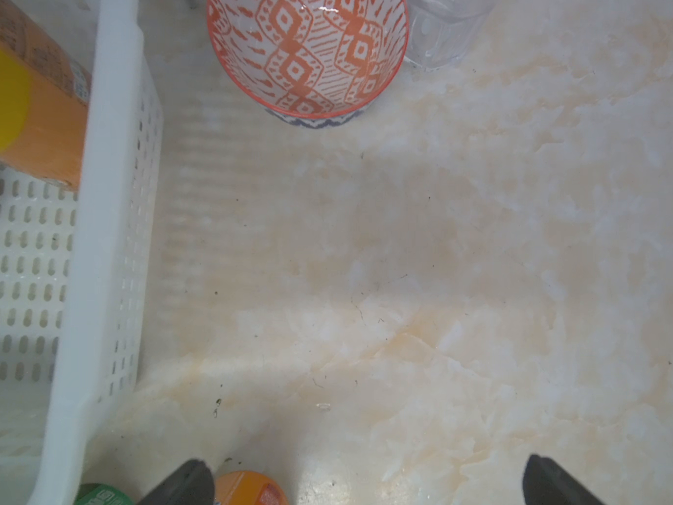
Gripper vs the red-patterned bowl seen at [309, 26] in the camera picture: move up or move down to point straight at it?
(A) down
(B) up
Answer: (B) up
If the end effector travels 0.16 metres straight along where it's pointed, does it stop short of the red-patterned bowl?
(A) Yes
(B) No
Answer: (A) Yes
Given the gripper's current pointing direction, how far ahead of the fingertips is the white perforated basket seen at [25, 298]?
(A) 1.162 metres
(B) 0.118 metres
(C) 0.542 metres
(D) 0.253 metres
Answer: (B) 0.118 metres
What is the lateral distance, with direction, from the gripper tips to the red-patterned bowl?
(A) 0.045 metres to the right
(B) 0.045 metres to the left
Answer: (B) 0.045 metres to the left
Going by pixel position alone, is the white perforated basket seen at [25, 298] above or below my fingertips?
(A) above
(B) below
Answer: (A) above
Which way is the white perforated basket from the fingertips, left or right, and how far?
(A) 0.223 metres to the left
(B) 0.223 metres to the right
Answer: (A) 0.223 metres to the left
